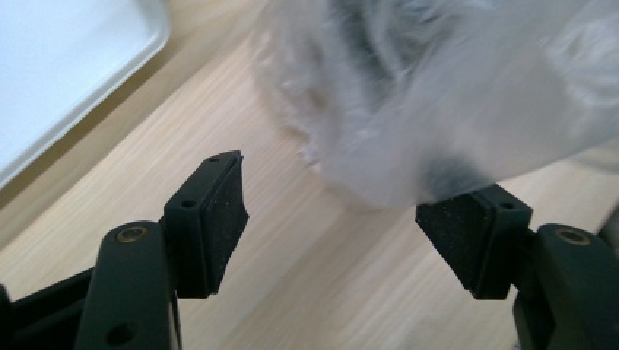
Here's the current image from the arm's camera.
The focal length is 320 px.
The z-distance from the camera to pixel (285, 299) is 15.9 centimetres.
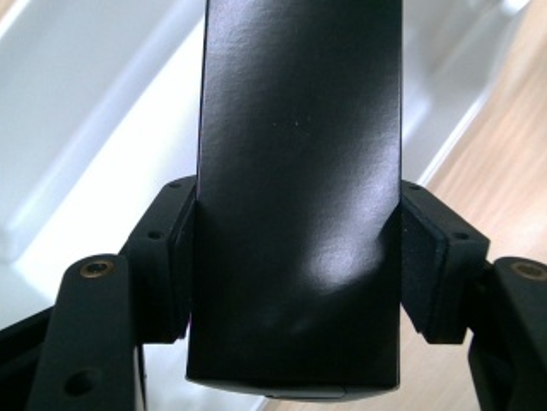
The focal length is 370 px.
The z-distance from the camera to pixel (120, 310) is 6.1 centimetres.
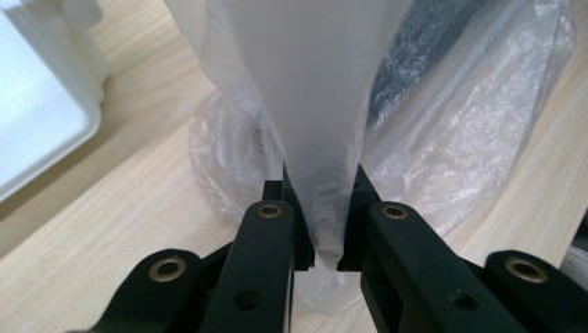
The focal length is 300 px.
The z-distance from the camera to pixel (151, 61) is 20.4 centimetres.
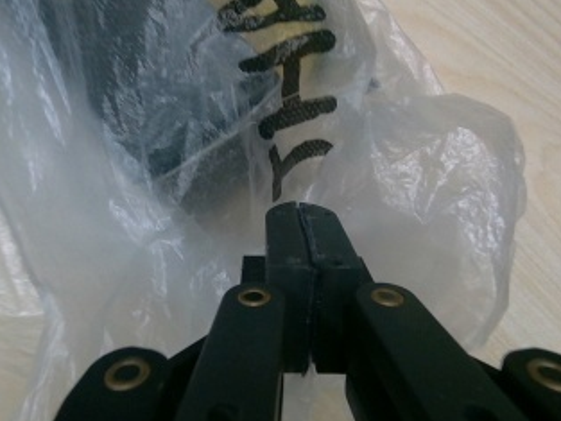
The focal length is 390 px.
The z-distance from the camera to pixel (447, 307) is 14.0 centimetres.
